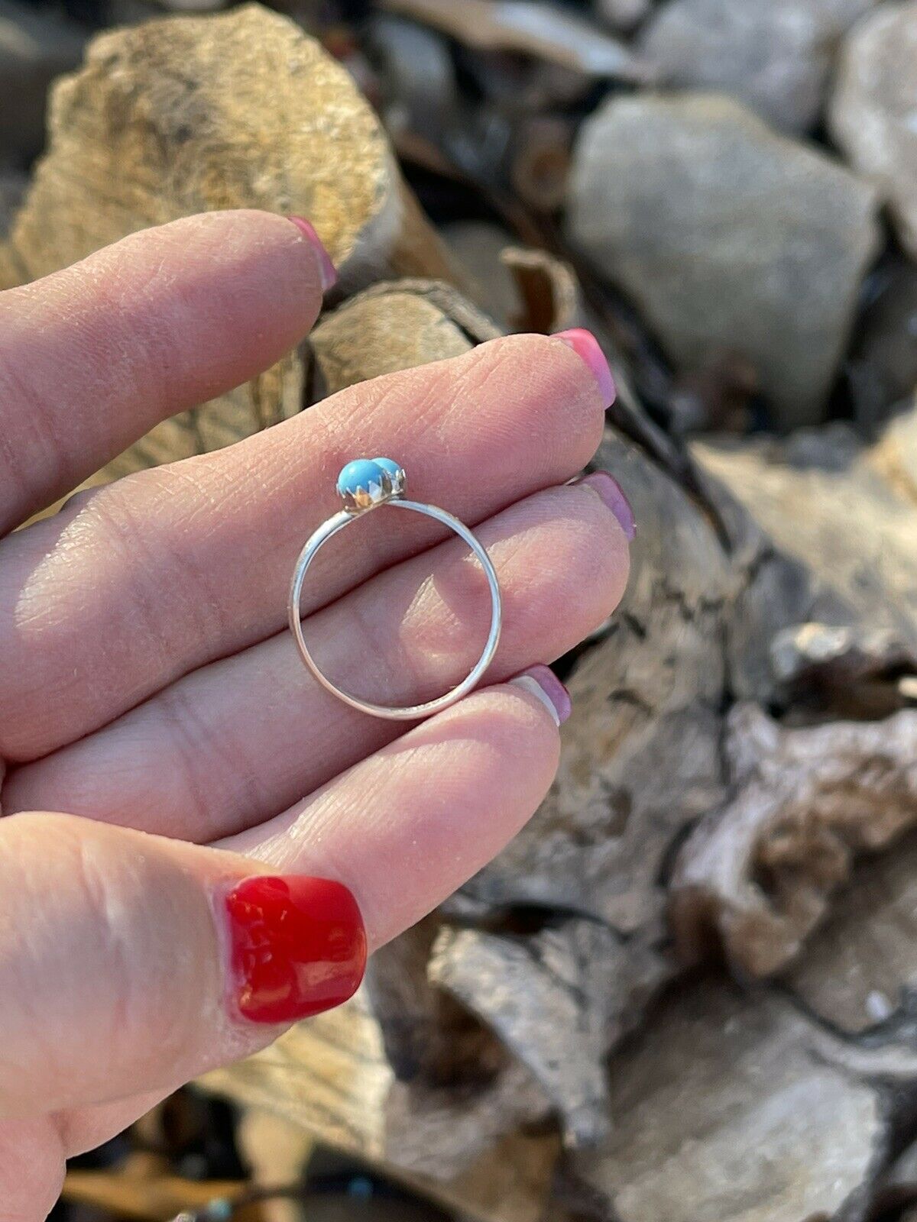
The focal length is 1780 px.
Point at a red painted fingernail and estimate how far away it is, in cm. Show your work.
Position in the image: (293, 946)
Opposite edges: (283, 1022), (303, 875)
Span in pixels = sqrt((303 - 283)^2 + (1022 - 875)^2) = 148 px
Actual span ≈ 1.2 cm
Depth = focal length * actual span / span in pixels = 1780 * 1.2 / 148 = 14.4 cm
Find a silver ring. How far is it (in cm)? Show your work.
Position in the image: (356, 502)
Opposite edges: (358, 458), (427, 715)
Span in pixels = sqrt((427 - 358)^2 + (715 - 458)^2) = 266 px
Actual span ≈ 2.4 cm
Depth = focal length * actual span / span in pixels = 1780 * 2.4 / 266 = 16.1 cm
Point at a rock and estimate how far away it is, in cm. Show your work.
Position in the image: (725, 238)
Opposite edges: (596, 114), (843, 348)
Span in pixels = sqrt((843 - 596)^2 + (348 - 114)^2) = 340 px
Actual span ≈ 5.9 cm
Depth = focal length * actual span / span in pixels = 1780 * 5.9 / 340 = 30.9 cm
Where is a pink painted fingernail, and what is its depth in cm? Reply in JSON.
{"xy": [591, 358], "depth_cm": 16.8}
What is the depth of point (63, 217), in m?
0.21
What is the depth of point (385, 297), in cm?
17.9
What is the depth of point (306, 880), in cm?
14.6
